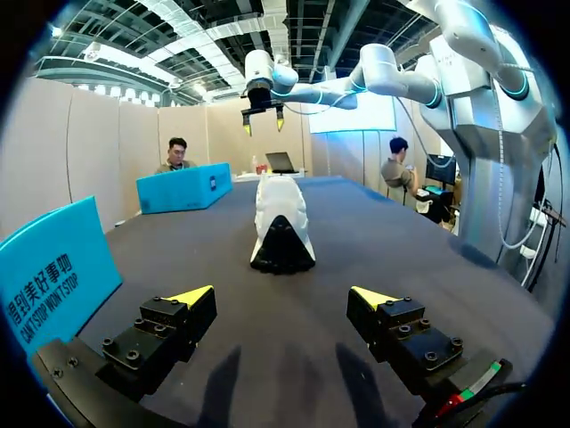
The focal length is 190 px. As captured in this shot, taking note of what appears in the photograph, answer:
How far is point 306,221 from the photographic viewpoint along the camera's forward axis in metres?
0.251

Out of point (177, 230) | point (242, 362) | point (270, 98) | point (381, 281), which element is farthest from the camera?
point (270, 98)

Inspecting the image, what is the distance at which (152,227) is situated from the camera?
0.442m

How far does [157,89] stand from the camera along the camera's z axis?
3.728 meters

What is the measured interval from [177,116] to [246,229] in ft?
8.975

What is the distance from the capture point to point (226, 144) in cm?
256.0

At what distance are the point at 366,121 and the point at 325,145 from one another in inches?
29.91

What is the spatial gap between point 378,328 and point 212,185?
69.3cm

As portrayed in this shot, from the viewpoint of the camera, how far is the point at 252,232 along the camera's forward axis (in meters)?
0.388

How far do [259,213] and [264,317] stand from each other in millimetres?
134

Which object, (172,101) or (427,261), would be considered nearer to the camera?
(427,261)

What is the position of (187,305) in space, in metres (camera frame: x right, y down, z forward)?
(-0.044, 0.040, 0.072)

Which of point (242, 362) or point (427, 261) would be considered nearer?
point (242, 362)

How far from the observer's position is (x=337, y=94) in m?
0.717

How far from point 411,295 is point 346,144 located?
2.405 metres

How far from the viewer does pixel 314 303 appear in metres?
0.188

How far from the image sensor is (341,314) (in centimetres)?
16.8

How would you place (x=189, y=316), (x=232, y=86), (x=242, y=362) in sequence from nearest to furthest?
(x=189, y=316)
(x=242, y=362)
(x=232, y=86)

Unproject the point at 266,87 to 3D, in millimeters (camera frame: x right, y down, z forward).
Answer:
(-49, -387, 461)

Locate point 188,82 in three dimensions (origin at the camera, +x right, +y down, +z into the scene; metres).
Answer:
(-2.874, -4.117, 4.061)

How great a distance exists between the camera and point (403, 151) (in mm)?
1628

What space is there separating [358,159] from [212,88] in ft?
15.713

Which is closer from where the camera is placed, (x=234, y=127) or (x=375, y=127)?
(x=375, y=127)
